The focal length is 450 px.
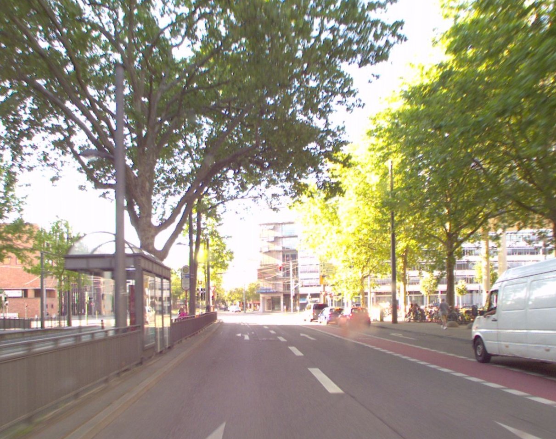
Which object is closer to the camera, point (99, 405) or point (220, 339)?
point (99, 405)

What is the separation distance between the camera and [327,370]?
10.3 m

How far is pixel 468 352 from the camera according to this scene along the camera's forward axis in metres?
14.6

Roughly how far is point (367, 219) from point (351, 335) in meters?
18.1

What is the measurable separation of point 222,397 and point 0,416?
371 centimetres

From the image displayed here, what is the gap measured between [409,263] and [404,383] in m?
43.3

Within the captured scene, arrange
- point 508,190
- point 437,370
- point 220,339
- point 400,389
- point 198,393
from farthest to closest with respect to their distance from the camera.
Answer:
point 508,190
point 220,339
point 437,370
point 400,389
point 198,393

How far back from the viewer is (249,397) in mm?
7083

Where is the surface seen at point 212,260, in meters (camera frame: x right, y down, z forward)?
(-5.77, 3.53, 38.15)

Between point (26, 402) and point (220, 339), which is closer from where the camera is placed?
point (26, 402)

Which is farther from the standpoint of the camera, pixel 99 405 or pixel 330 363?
pixel 330 363

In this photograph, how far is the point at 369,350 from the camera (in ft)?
49.8

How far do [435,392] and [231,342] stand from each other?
39.8 ft

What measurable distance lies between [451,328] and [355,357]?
605 inches

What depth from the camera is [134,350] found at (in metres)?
9.24

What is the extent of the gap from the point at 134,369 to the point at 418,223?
31.0 metres

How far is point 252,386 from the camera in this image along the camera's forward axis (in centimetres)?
809

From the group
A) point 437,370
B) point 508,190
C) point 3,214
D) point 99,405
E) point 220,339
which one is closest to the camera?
point 99,405

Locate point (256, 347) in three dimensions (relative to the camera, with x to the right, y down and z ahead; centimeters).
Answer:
(-81, 469, 1605)

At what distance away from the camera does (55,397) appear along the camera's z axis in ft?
17.2

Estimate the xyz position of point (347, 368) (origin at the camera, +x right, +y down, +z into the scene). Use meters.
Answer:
(1.70, 3.61, 10.71)

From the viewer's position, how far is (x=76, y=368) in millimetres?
6044

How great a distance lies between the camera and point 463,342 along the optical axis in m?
19.5
